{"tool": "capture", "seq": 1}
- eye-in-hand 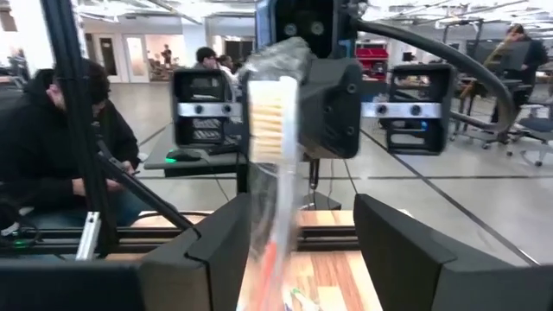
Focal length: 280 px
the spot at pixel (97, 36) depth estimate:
468.2 centimeters.
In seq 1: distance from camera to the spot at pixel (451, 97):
16.8 centimeters.
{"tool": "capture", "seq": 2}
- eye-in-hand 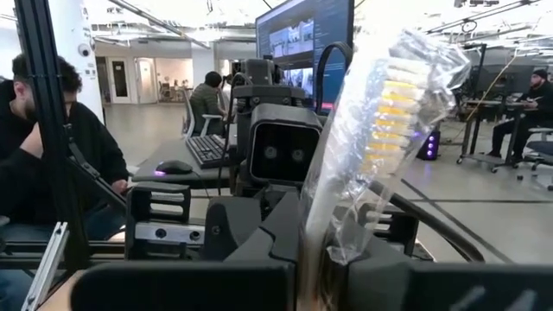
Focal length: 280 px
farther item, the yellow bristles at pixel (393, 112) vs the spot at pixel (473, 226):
The spot at pixel (473, 226).
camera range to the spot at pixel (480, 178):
368.5 centimeters.
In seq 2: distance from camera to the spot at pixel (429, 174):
382.1 centimeters.
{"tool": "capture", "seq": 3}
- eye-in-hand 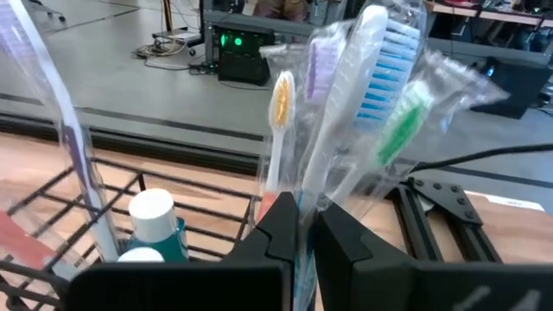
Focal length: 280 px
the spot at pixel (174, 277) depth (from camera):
3.4 centimeters.
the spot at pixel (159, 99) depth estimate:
232.3 centimeters.
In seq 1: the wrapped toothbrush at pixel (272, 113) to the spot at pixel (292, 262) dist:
56.7 centimeters.
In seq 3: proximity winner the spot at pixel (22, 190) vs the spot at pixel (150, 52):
The spot at pixel (22, 190).
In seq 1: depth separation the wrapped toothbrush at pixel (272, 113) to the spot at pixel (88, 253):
47.0 centimeters.
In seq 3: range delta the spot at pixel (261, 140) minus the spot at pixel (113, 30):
-164.7 centimeters.
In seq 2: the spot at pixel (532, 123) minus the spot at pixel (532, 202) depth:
73.3 centimeters.
